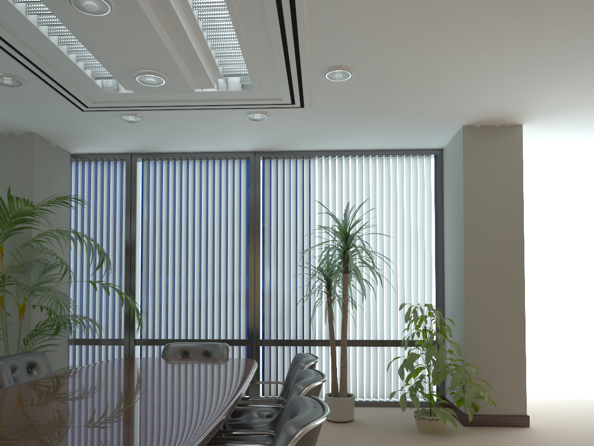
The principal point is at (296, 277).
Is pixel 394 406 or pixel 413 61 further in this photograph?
pixel 394 406

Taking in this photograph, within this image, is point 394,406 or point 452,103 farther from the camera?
point 394,406

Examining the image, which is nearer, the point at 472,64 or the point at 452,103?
the point at 472,64

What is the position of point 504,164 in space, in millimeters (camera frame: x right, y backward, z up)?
(2105, -5192, 1150)

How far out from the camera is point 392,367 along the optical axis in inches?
242

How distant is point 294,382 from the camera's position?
10.4ft

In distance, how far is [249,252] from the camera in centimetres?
613

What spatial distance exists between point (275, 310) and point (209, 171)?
1.90m

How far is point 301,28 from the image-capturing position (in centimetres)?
328

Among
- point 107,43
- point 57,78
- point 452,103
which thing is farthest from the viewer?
point 452,103

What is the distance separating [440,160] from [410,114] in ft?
4.34

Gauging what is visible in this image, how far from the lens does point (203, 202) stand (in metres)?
6.29

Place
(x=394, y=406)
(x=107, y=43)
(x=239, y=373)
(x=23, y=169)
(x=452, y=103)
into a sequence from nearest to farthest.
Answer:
(x=107, y=43) → (x=239, y=373) → (x=452, y=103) → (x=23, y=169) → (x=394, y=406)

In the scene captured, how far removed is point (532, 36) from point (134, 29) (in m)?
2.57

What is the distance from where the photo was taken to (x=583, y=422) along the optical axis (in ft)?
17.3

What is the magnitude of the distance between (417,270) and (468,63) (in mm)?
2776

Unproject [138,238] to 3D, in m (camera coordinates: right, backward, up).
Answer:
(-1.95, -6.29, 0.48)

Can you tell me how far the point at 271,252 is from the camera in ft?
20.6

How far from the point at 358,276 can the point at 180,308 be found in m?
2.44

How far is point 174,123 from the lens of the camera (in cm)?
517

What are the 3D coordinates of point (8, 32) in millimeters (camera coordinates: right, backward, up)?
(-1894, -3357, 1608)

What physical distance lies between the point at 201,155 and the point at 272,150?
87cm

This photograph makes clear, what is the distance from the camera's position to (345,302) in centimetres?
521
